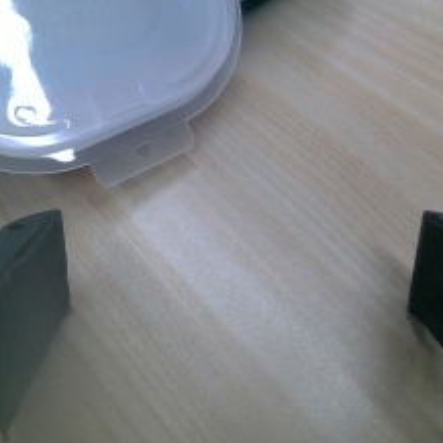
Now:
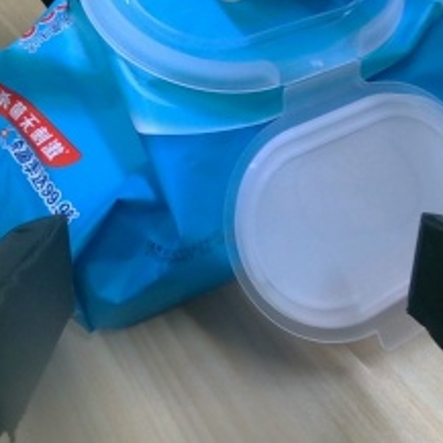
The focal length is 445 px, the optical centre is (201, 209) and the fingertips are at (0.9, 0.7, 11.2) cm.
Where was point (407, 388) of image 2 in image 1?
[133, 228]
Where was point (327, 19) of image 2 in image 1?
out of view
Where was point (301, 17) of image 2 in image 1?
out of view
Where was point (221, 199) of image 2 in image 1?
out of view
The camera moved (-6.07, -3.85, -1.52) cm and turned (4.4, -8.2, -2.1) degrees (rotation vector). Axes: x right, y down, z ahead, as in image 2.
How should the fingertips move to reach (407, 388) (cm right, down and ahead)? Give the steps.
Match in image 1: (133, 228)
Lens distortion: small
With the camera's turn undone = (133, 228) rotated by (-4.4, 8.2, 2.1) degrees = (196, 261)
Parallax in x = 196 - 407 = -211 px
Pixels from centre = 196 - 201 = -5 px
Depth = (focal length × move right - pixels from centre × move ahead) / parallax = (445 × (-6.07) - (-5) × (-1.52)) / (-211) = (-2701.15 - 7.6) / (-211) = -2708.75 / (-211) = 12.8 cm
Right of the camera = (x - centre x) × depth / focal length = (407 - 201) × 12.8 / 445 = 5.9 cm
Down from the camera = (y - centre y) × depth / focal length = (388 - 209) × 12.8 / 445 = 5.1 cm
Offset = (right, down, depth) - fingertips = (5.9, 5.1, 12.8) - (0.9, 0.7, 11.2) = (5.0, 4.4, 1.6) cm
Between the fingers? no
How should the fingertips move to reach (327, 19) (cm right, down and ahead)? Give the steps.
Match in image 1: out of view, so can't triangulate
Estimated depth ≈ 12.8 cm
Right of the camera = (x - centre x) × depth / focal length = (327 - 201) × 12.8 / 445 = 3.6 cm
Down from the camera = (y - centre y) × depth / focal length = (19 - 209) × 12.8 / 445 = -5.5 cm
Offset = (right, down, depth) - fingertips = (3.6, -5.5, 12.8) - (0.9, 0.7, 11.2) = (2.7, -6.2, 1.6) cm
Between the fingers? no
